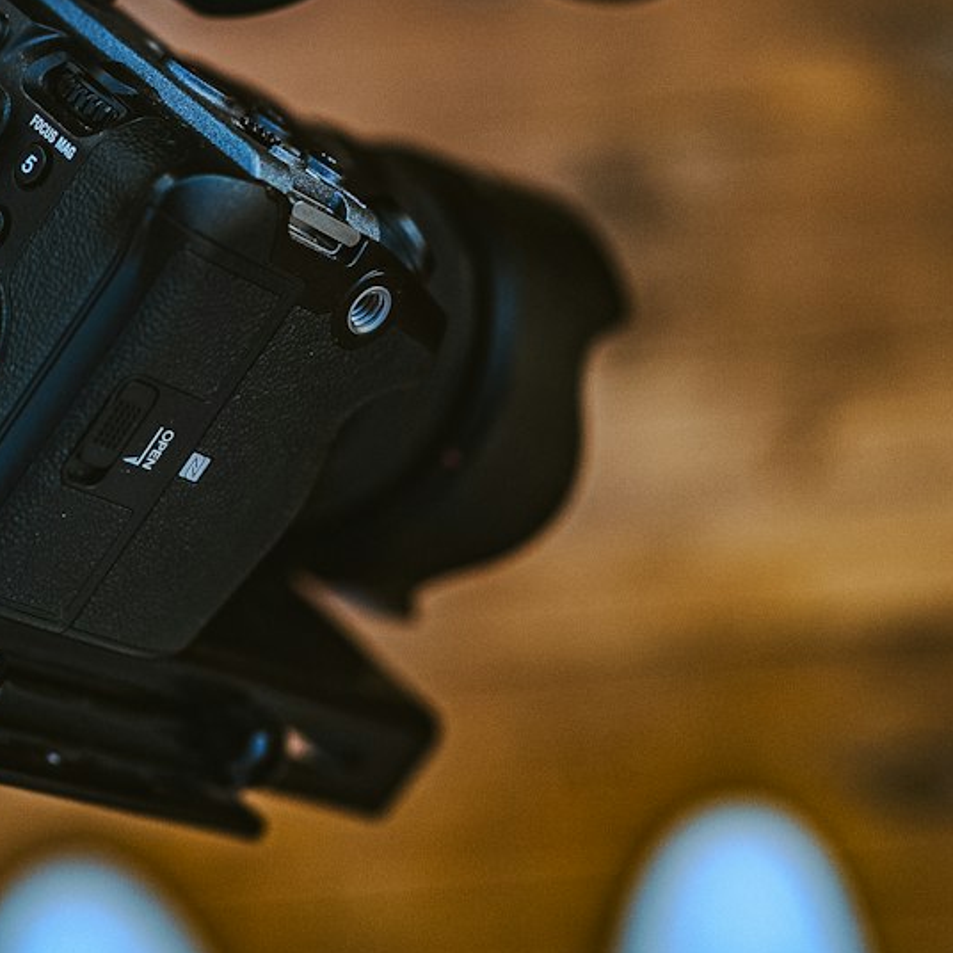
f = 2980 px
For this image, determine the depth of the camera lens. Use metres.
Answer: 0.523 m.
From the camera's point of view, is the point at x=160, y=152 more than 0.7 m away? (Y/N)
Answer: N.
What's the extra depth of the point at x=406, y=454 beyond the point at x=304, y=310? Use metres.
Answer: 0.077 m.
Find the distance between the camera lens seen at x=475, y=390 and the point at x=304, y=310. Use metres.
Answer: 0.086 m.
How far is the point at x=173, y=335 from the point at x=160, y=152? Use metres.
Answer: 0.027 m.
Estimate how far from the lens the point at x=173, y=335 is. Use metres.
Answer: 0.430 m.
